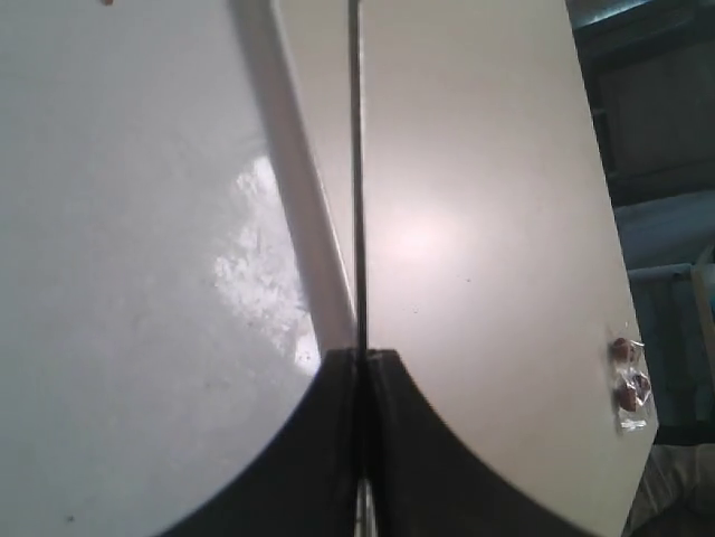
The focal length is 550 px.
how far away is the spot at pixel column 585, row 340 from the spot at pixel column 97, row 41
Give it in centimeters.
47.7 centimeters

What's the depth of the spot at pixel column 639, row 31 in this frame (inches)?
79.1 inches

